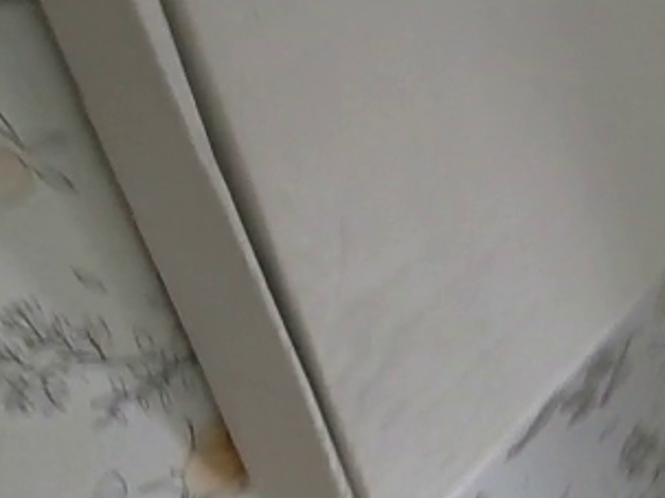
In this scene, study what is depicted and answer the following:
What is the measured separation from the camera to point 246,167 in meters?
0.117

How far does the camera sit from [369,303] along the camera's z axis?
134 millimetres

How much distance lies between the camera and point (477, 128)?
0.149 meters

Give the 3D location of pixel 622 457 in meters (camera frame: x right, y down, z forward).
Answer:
(0.087, 0.063, 0.259)

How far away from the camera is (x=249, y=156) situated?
0.384 ft

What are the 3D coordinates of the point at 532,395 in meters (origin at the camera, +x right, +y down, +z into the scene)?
(0.038, 0.029, 0.166)

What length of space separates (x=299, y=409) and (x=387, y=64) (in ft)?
0.178

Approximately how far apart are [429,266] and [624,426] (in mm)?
145

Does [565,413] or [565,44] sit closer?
[565,44]

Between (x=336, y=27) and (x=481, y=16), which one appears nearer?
(x=336, y=27)

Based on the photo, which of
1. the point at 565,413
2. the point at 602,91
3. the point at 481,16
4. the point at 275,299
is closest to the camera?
the point at 275,299

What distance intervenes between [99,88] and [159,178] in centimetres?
1.6

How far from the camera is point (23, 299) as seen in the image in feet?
0.420

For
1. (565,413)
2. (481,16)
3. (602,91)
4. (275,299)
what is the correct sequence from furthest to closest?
(565,413), (602,91), (481,16), (275,299)

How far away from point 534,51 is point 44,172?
88 millimetres

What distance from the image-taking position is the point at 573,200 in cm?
17.0

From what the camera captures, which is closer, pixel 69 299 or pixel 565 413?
pixel 69 299

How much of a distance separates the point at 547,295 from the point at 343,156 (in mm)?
59

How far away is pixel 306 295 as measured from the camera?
12.5cm

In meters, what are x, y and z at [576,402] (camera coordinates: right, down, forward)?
(0.067, 0.043, 0.238)

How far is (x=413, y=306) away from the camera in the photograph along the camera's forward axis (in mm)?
141

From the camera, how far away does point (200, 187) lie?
0.392 feet

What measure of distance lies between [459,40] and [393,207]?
0.100 feet
